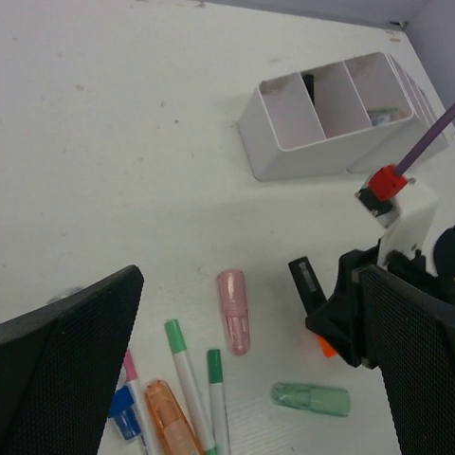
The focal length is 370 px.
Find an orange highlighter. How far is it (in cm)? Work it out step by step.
Location: (174, 431)
Edge pixels: (156, 428), (183, 415)
Size in the image = √((183 - 156)² + (428 - 415)²) = 30 px
Real size ≈ 2.4 cm
Depth = focal length · real size / size in the image = 370 · 2.4 / 30 = 29.6 cm
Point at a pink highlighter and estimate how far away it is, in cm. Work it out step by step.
Location: (231, 282)
Edge pixels: (229, 269), (240, 354)
Size in the image = √((240 - 229)² + (354 - 269)²) = 86 px
Real size ≈ 8.4 cm
Depth = focal length · real size / size in the image = 370 · 8.4 / 86 = 36.1 cm
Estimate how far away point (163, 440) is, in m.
0.30
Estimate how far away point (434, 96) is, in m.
0.71
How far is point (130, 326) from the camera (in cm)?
13.9
